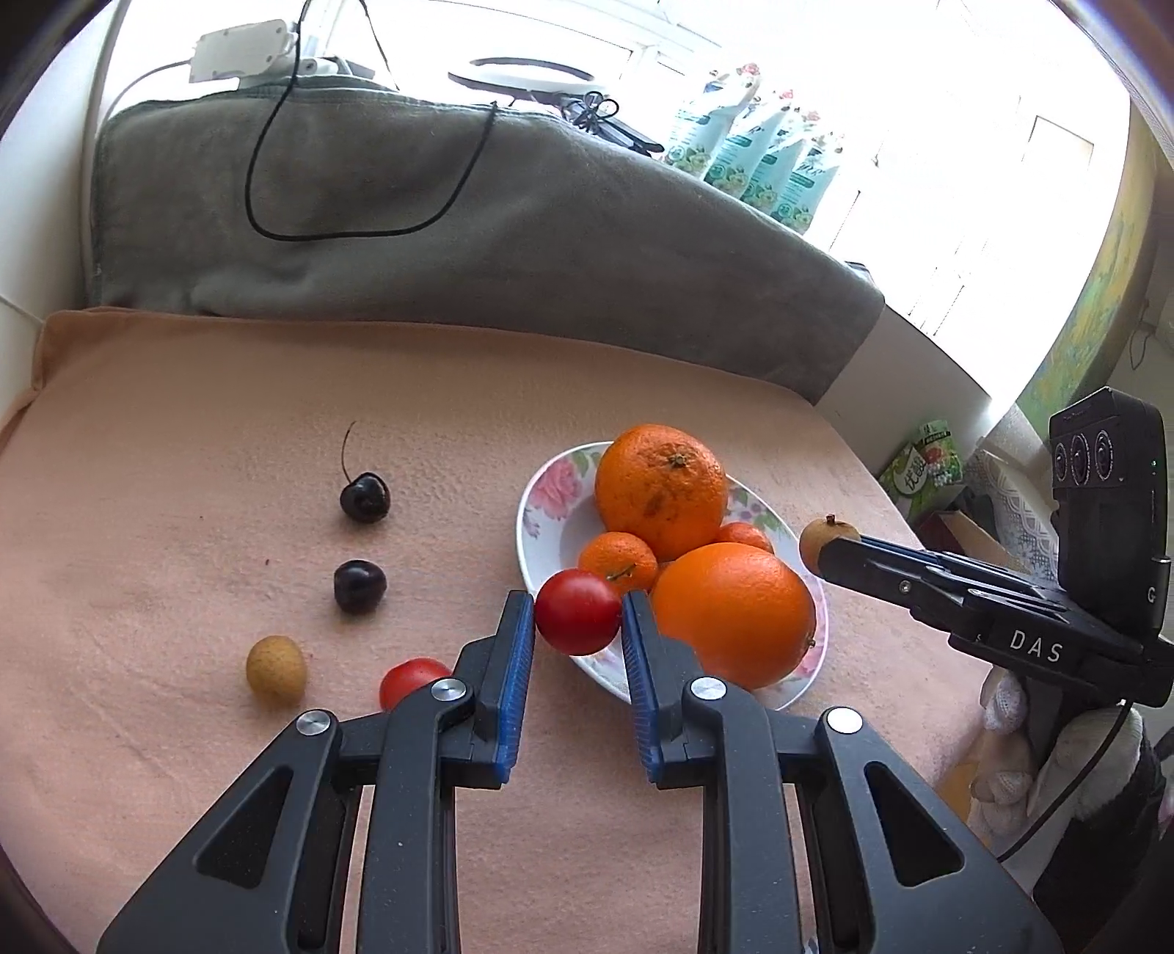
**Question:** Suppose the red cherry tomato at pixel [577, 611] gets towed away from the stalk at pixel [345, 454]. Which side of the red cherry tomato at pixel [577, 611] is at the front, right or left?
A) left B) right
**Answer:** B)

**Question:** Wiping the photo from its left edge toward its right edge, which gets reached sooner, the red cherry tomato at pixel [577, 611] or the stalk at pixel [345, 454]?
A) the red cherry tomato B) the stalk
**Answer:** B)

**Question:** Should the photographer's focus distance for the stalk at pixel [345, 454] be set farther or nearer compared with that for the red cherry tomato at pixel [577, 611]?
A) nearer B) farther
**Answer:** B)

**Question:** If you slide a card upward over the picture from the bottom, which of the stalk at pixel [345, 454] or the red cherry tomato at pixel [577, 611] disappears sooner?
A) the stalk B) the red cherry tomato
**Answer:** B)

